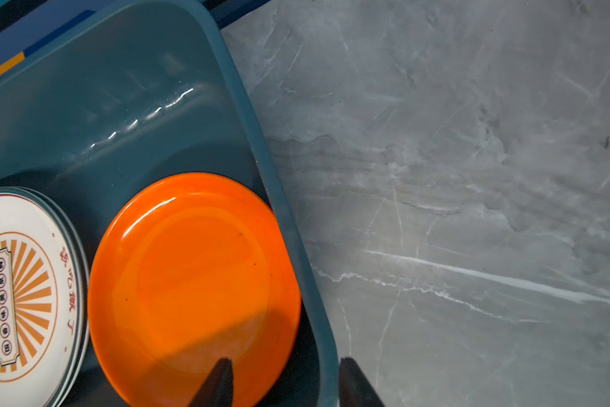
If you stood beside the camera facing the same way as the lens, which side is the orange plate at (194, 290) on, left or right? Format: JSON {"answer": "left"}
For a person standing where the camera is and facing the same way, which hand, left or right, is nearer to the orange plate at (194, 290)? Format: JSON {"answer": "left"}
